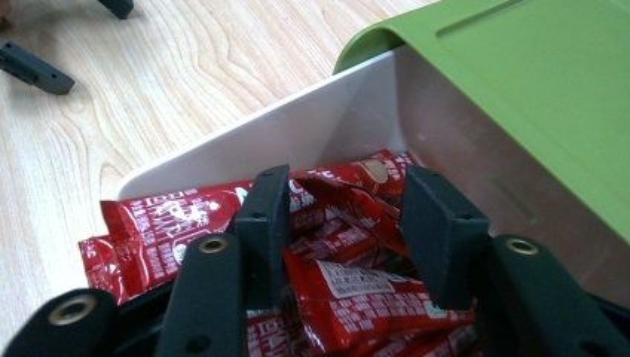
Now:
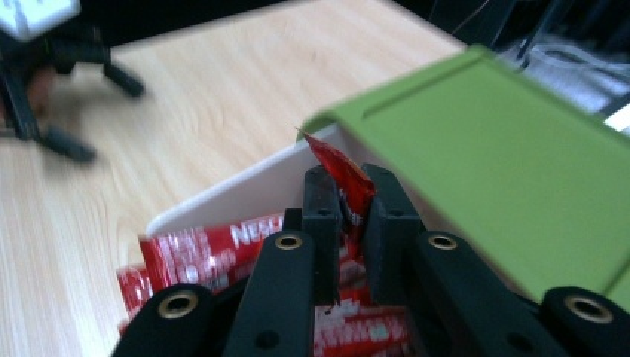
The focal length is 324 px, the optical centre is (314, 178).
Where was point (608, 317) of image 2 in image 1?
on the gripper
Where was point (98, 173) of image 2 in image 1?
[77, 107]
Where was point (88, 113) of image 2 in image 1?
[64, 32]
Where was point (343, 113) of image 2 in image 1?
[405, 32]
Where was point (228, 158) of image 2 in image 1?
[232, 96]
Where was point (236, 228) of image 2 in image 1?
[243, 189]
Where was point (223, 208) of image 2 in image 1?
[226, 160]
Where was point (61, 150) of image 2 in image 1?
[28, 78]
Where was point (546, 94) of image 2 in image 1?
out of view
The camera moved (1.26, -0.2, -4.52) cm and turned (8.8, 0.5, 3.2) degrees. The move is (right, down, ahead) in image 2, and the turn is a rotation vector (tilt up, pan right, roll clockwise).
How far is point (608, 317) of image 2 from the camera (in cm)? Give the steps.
Same point in image 1: it moves with the camera, so can't triangulate
Depth by eye ~ 5.3 cm
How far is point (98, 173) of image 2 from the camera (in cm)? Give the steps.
Same point in image 1: (77, 107)
Lens distortion: small
Corrected for the turn = (77, 107) rotated by (-8.8, -0.5, -3.2) degrees = (75, 171)
Parallax in x = 75 - 98 = -23 px
Pixels from centre = 75 - 314 = -239 px
Depth = (focal length * move right - pixels from centre * move ahead) / parallax = (324 * 1.26 - (-239) * (-4.52)) / (-23) = (408.24 - 1080.28) / (-23) = -672.04 / (-23) = 29.2 cm
